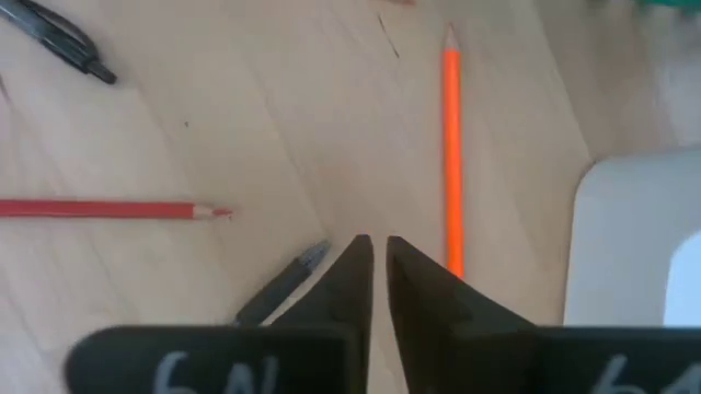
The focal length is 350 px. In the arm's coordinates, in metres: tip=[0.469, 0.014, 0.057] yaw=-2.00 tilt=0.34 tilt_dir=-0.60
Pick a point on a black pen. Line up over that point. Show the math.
Black pen: at (39, 22)
Spot straight below the gripper: (363, 230)
Gap right in the image ≈ -0.138 m
Gap up in the image ≈ 0.091 m
Image right, in the arm's axes = (cos(yaw), sin(yaw)) = (cos(-2.00), sin(-2.00)) = (-0.416, -0.909)
Image up, in the arm's axes = (-sin(yaw), cos(yaw)) = (0.909, -0.416)
Move = gap right · image right + gap up · image up = -0.138 · (-0.416, -0.909) + 0.091 · (0.909, -0.416) = (0.140, 0.088) m
Target = tip + move = (0.469, 0.014) + (0.140, 0.088) = (0.609, 0.102) m
Length of the move = √(0.140² + 0.088²) = 0.165 m
Already lined up (within 0.02 m)? 0.165 ≥ 0.02, so no
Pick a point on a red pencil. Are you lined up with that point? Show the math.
Red pencil: at (25, 208)
Spot straight below the gripper: (363, 230)
Gap right in the image ≈ -0.151 m
Gap up in the image ≈ 0.012 m
Image right, in the arm's axes = (cos(yaw), sin(yaw)) = (cos(-2.00), sin(-2.00)) = (-0.416, -0.909)
Image up, in the arm's axes = (-sin(yaw), cos(yaw)) = (0.909, -0.416)
Move = gap right · image right + gap up · image up = -0.151 · (-0.416, -0.909) + 0.012 · (0.909, -0.416) = (0.074, 0.132) m
Target = tip + move = (0.469, 0.014) + (0.074, 0.132) = (0.543, 0.146) m
Length of the move = √(0.074² + 0.132²) = 0.151 m
Lined up (within 0.02 m)? 0.151 ≥ 0.02, so no
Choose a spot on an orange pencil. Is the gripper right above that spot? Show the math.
Orange pencil: at (451, 53)
Spot straight below the gripper: (363, 230)
Gap right in the image ≈ 0.042 m
Gap up in the image ≈ 0.085 m
Image right, in the arm's axes = (cos(yaw), sin(yaw)) = (cos(-2.00), sin(-2.00)) = (-0.416, -0.909)
Image up, in the arm's axes = (-sin(yaw), cos(yaw)) = (0.909, -0.416)
Move = gap right · image right + gap up · image up = 0.042 · (-0.416, -0.909) + 0.085 · (0.909, -0.416) = (0.060, -0.074) m
Target = tip + move = (0.469, 0.014) + (0.060, -0.074) = (0.529, -0.060) m
Length of the move = √(0.060² + (-0.074)²) = 0.095 m
Lined up (within 0.02 m)? 0.095 ≥ 0.02, so no
